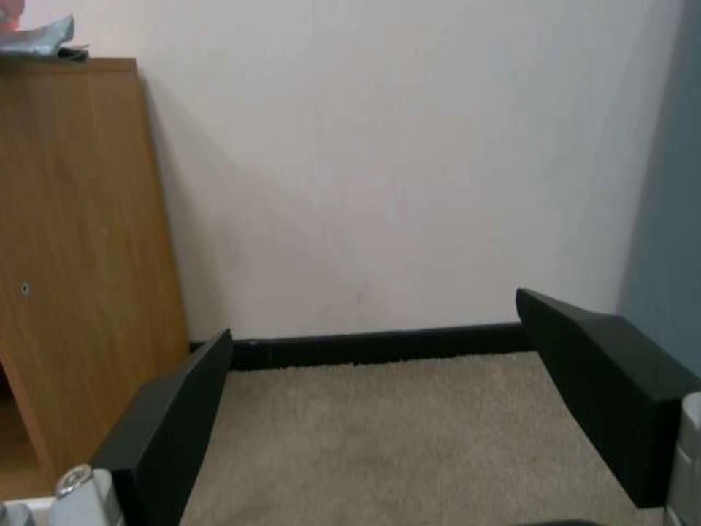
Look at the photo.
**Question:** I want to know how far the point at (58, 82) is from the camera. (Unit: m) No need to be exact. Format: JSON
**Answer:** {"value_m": 0.38}

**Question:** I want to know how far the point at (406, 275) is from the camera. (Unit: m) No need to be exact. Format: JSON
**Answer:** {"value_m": 0.65}

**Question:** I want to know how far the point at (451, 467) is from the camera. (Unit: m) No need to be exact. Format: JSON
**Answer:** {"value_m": 0.53}

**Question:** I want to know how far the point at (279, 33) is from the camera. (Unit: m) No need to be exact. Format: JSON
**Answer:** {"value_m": 0.53}

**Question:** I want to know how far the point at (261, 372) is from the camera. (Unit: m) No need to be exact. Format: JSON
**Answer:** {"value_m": 0.70}

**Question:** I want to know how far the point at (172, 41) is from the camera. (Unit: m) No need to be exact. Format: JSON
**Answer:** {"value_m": 0.53}

